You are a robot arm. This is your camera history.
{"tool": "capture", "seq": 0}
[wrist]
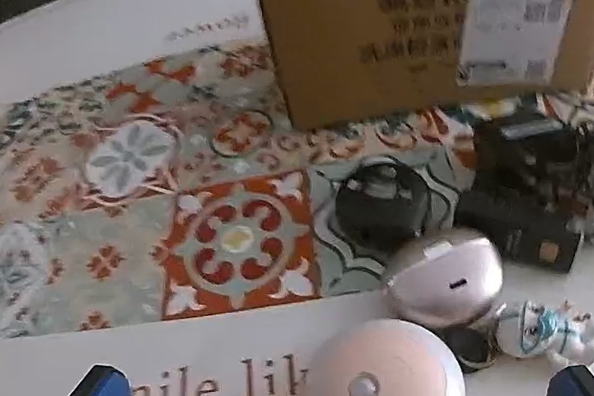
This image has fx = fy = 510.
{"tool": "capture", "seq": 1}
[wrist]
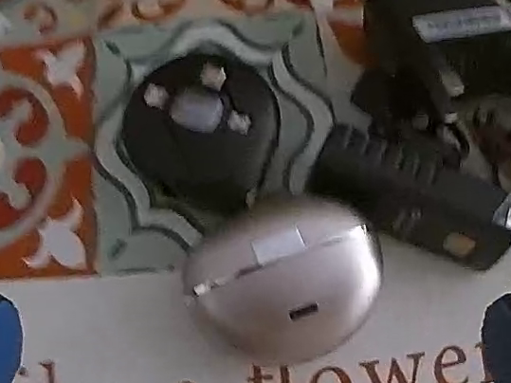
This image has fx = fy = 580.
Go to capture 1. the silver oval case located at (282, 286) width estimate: 2.2 inches.
